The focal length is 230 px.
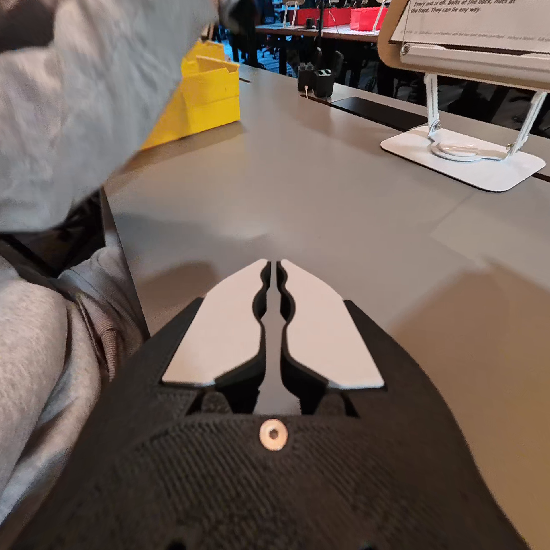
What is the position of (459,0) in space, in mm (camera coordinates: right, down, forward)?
(230, -343, 288)

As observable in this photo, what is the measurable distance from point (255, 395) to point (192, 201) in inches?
11.63

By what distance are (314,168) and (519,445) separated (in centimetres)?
40.8

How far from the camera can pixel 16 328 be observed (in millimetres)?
192

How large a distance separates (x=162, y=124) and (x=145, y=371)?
567mm

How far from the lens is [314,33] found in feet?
6.231

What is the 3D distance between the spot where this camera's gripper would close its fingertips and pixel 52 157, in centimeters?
25.1

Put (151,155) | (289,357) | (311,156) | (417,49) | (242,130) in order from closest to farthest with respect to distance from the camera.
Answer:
(289,357), (417,49), (311,156), (151,155), (242,130)

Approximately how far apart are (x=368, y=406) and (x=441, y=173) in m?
0.456

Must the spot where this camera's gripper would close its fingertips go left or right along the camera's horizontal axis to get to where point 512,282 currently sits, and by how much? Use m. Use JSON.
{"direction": "right", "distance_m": 0.246}

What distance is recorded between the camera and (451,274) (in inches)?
9.79

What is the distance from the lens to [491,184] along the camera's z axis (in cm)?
34.9

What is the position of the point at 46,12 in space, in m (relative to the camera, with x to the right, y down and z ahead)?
(-0.228, -0.262, 0.230)

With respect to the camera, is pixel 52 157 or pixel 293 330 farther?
pixel 52 157

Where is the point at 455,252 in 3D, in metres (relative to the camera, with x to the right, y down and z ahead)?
(0.211, -0.027, 0.269)

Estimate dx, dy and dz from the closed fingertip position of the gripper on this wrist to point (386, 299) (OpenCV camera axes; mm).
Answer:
(112, 31, 87)

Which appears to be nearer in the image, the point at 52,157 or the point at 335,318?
the point at 335,318

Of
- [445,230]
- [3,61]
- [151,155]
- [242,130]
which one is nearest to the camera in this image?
[3,61]

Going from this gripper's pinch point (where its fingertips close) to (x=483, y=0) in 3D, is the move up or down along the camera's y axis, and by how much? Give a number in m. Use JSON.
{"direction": "up", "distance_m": 0.317}

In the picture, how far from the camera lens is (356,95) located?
0.678 meters

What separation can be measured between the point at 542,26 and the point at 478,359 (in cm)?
35.5

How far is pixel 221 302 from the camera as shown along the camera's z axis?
9.4cm

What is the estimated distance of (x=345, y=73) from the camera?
2169mm

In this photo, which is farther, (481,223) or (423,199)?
(423,199)

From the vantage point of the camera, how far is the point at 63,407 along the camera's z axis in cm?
18.2

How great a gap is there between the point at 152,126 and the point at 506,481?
429mm

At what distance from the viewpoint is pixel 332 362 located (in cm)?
7.1
